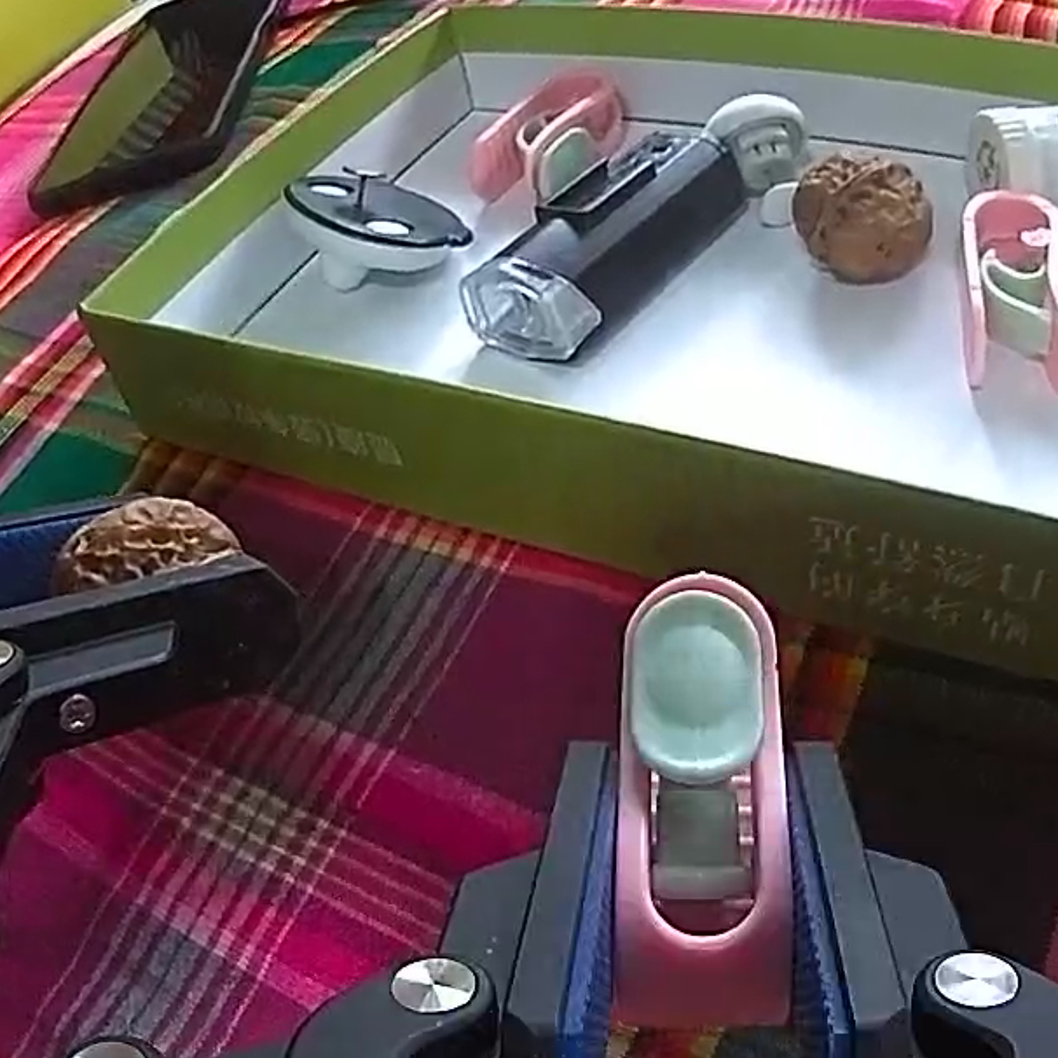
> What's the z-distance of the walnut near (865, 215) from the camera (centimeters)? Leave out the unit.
20.7
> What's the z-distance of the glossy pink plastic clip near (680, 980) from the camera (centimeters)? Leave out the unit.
10.0
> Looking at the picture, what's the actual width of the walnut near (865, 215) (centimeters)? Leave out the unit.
2.9
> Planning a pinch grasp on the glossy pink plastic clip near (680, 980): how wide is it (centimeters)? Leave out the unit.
1.8
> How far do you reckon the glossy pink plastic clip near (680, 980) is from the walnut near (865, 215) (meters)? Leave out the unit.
0.154
